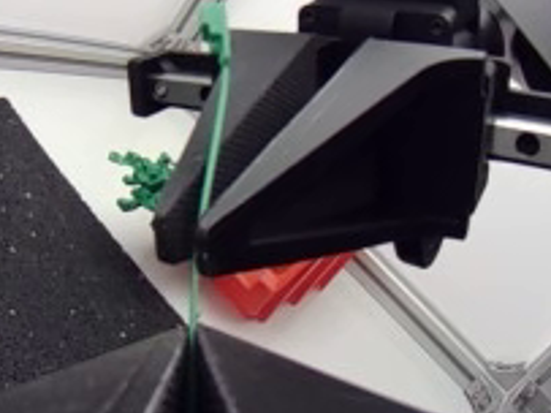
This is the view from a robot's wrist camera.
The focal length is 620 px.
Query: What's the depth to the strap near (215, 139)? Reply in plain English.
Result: 13 cm.
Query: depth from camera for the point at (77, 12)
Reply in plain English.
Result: Maybe 76 cm.
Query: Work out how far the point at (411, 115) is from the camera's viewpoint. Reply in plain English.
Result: It's 14 cm away.
